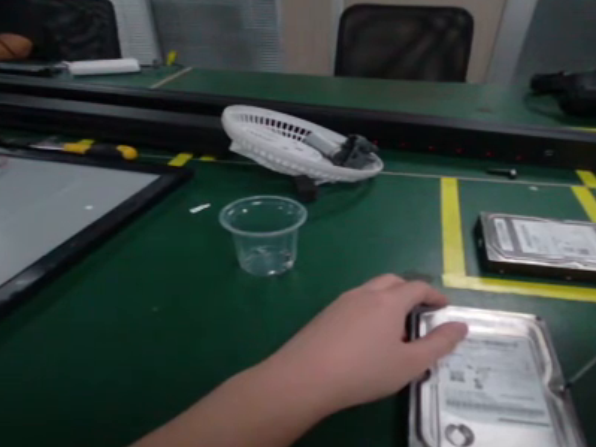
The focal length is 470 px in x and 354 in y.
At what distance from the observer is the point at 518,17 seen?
7.478ft

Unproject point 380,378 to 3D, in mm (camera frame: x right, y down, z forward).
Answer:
(51, 122, 288)

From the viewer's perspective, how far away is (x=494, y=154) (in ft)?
2.14

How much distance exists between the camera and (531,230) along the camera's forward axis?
457 millimetres

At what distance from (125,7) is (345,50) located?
1896 millimetres

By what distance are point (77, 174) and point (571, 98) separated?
83.2cm

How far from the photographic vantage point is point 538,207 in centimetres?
54.2

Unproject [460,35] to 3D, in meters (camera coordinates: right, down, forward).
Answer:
(0.529, -0.807, 1.411)

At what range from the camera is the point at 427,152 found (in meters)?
0.68

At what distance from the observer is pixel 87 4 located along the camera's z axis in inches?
65.80

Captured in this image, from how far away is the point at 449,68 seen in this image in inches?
57.60

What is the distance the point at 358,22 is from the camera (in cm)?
152.3

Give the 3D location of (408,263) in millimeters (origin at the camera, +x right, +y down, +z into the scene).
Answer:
(110, 51, 454)

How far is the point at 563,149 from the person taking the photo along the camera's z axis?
0.62 meters

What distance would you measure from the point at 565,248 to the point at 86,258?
1.477 ft
